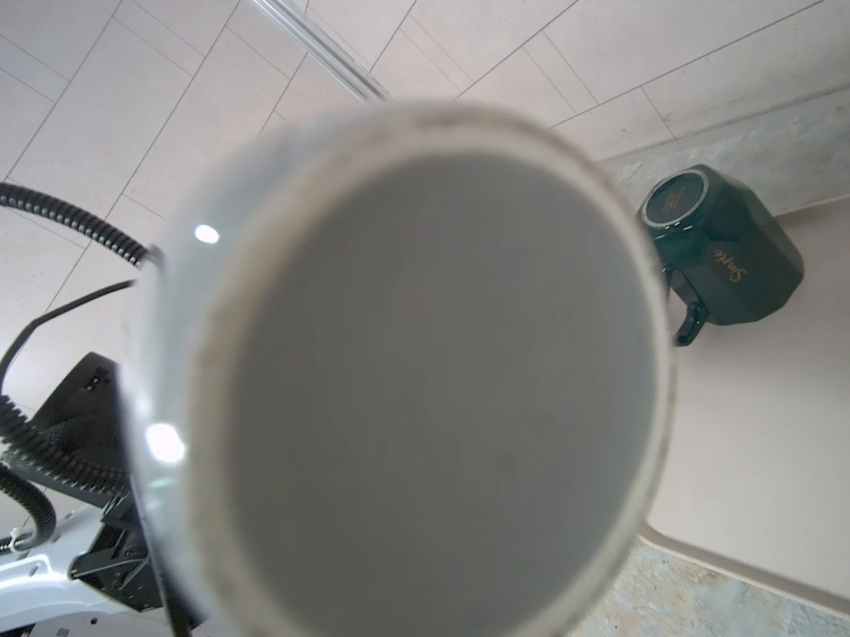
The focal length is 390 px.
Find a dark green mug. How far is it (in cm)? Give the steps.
Position in the image: (732, 265)
Edge pixels: (691, 167), (746, 322)
Apparent size = √((746 − 691)² + (322 − 167)²) = 164 px
Actual size ≈ 13.1 cm
Distance from the camera = focal length × actual size / apparent size = 390 × 13.1 / 164 = 31.2 cm
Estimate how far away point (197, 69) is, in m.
0.669
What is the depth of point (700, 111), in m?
0.442
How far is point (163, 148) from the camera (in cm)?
65.9
